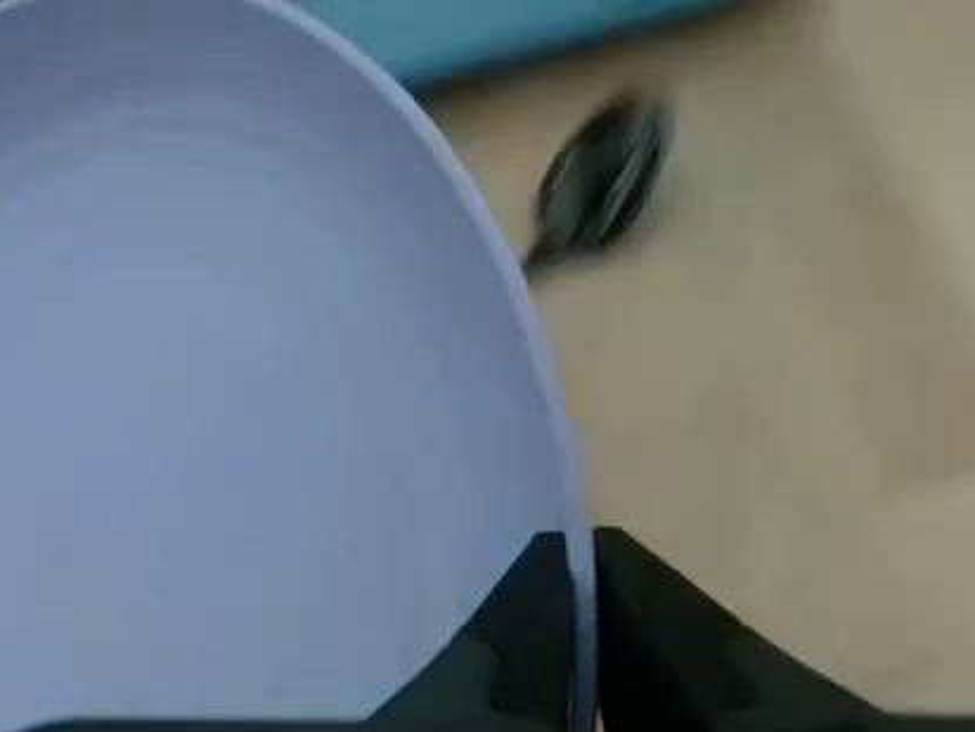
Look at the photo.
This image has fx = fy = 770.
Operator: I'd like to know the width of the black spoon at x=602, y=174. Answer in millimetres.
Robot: 35 millimetres
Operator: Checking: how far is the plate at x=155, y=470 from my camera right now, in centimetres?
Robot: 15.8 centimetres
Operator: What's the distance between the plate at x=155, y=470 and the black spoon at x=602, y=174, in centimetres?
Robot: 17.5 centimetres
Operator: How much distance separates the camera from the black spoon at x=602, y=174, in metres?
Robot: 0.259 metres
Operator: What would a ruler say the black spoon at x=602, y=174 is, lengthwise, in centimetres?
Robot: 6.3 centimetres
